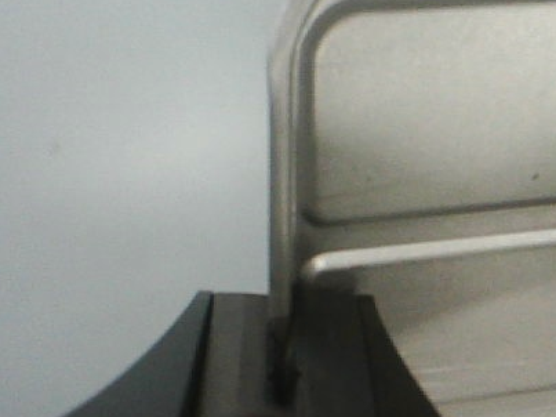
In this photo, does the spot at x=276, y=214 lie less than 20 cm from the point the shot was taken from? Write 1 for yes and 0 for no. 1
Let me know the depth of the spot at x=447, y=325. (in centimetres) 15.2 cm.
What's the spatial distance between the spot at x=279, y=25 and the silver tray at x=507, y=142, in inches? 2.2 in.
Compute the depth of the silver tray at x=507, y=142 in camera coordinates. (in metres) 0.138 m.
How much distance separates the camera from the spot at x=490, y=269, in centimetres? 14.5 cm.
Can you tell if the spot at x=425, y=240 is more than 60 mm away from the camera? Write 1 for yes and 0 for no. 1
